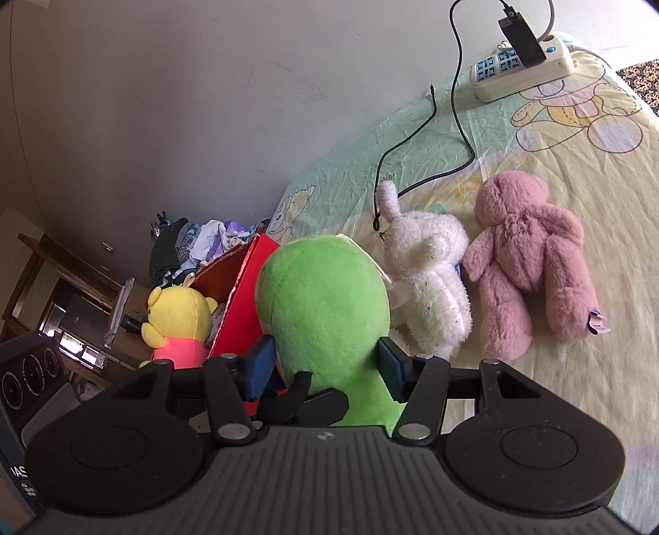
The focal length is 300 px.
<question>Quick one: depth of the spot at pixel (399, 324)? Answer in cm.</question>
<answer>25.8 cm</answer>
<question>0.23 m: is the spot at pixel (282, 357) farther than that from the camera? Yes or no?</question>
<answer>no</answer>
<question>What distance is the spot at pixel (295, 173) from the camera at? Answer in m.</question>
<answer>0.785 m</answer>
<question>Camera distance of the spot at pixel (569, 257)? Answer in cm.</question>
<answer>15.4 cm</answer>
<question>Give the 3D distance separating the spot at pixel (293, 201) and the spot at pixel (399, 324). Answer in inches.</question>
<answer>19.9 in</answer>
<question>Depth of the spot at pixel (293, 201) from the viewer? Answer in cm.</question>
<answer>70.0 cm</answer>
